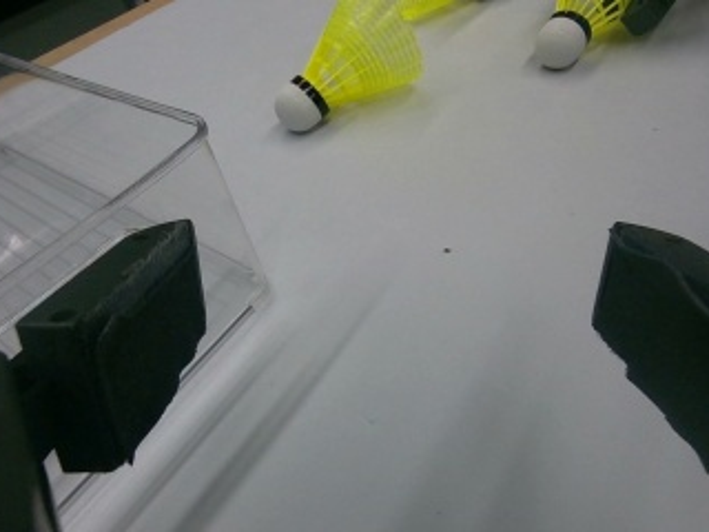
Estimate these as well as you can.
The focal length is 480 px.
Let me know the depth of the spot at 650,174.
Its depth is about 21.2 centimetres.
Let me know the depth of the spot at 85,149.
Its depth is about 22.6 centimetres.
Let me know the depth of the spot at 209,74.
Its depth is about 35.0 centimetres.
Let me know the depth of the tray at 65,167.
Its depth is about 26.7 centimetres.
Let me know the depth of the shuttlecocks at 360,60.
Its depth is about 26.3 centimetres.
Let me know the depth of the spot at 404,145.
Its depth is about 25.5 centimetres.
